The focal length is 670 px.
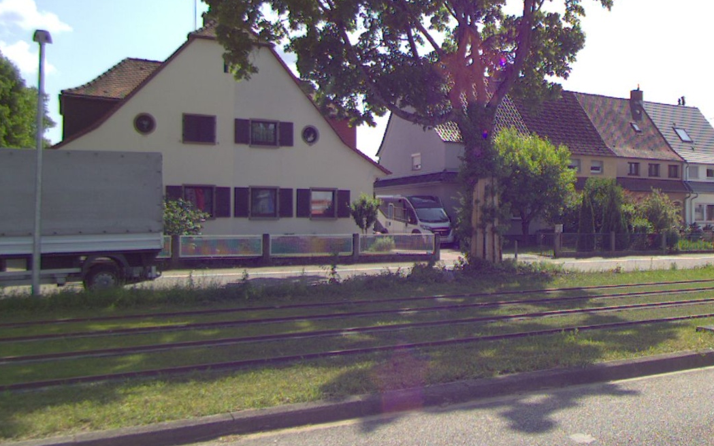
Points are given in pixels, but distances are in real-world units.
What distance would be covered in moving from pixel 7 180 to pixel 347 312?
7.10 meters

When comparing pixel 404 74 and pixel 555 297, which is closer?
pixel 555 297

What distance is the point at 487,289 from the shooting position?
1373cm

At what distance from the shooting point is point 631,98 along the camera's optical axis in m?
48.0

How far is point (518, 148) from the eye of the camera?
33.2 metres

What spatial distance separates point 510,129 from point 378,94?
20.7m

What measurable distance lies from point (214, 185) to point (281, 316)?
18.8 metres

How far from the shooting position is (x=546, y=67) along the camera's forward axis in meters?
18.3

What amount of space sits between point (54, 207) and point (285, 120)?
54.2ft

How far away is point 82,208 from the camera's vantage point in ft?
45.6

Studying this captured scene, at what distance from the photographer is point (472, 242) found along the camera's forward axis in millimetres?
17599

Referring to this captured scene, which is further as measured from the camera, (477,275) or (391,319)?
(477,275)

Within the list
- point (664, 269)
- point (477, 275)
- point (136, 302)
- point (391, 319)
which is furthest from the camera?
point (664, 269)

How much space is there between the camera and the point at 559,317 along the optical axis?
9923 mm

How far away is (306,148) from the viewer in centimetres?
3001

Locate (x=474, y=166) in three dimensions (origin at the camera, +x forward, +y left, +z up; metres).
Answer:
(17.48, -3.14, 1.44)

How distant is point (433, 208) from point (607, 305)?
25.2 metres

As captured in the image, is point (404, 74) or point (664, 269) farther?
point (664, 269)

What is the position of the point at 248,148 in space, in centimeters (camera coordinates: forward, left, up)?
(2909, 443, 299)

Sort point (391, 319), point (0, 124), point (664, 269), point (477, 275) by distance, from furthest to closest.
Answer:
point (0, 124) > point (664, 269) > point (477, 275) > point (391, 319)

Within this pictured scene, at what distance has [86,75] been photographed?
29403 millimetres

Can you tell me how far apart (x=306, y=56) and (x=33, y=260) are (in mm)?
7626

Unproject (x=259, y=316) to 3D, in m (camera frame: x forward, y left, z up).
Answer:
(10.52, 1.42, -1.36)
